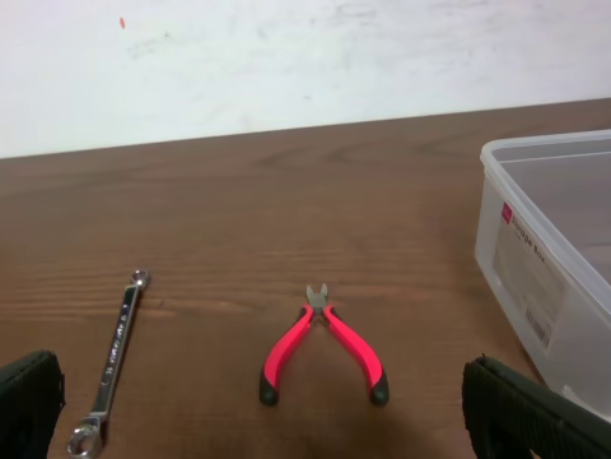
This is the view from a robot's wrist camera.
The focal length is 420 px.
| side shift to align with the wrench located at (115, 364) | 10.7 centimetres to the left |
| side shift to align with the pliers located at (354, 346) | 6.1 centimetres to the right |
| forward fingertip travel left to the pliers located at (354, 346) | 14.4 centimetres |
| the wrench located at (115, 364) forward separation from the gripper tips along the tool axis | 15.4 centimetres |
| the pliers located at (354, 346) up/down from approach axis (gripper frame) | 11.9 centimetres down |
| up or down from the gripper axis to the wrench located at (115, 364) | down |
